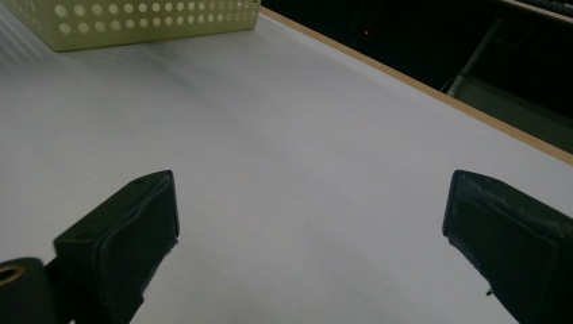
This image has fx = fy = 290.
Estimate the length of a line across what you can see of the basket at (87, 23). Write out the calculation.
Physical size ≈ 26.7 cm
Opposite edges: (26, 25), (254, 25)
Size in pixels = 254 - 26 = 228 px
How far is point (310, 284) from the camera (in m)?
0.160
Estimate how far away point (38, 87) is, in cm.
23.3
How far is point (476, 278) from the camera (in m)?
0.189
